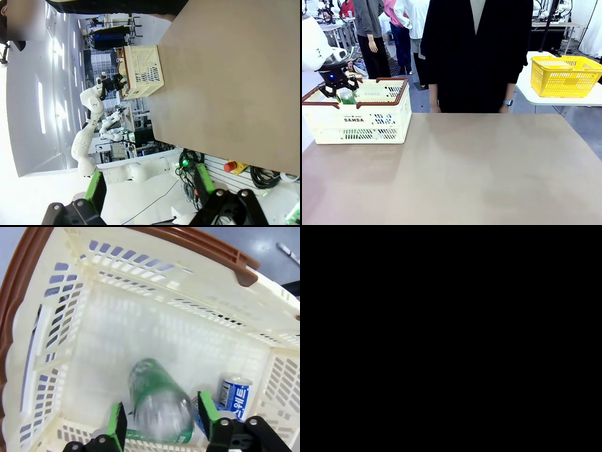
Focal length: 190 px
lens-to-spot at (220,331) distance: 0.312 m
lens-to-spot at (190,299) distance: 0.225 m
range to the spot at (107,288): 0.279 m
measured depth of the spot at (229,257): 0.107 m
